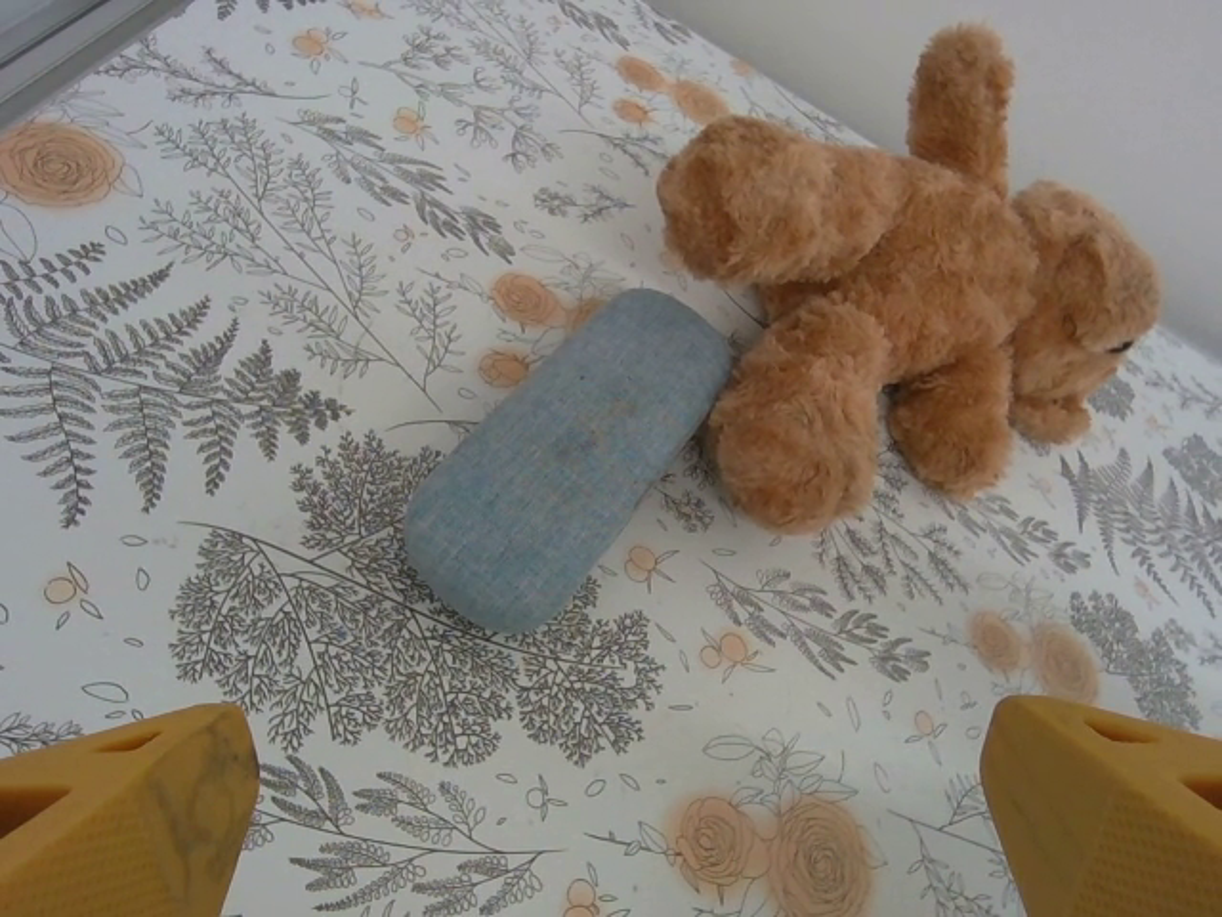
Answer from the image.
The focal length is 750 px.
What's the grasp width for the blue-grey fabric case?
58 mm
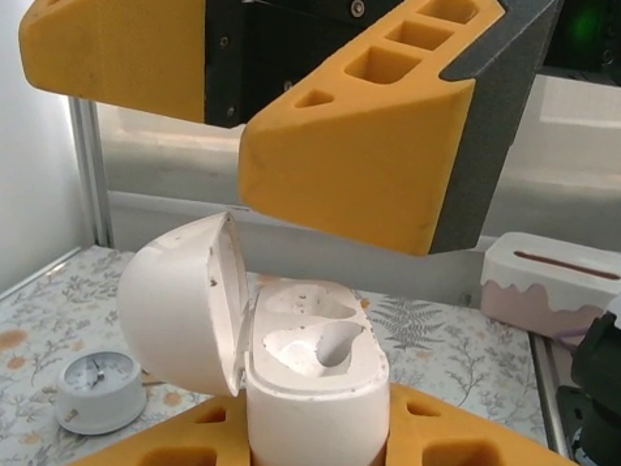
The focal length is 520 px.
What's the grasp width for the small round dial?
85 mm
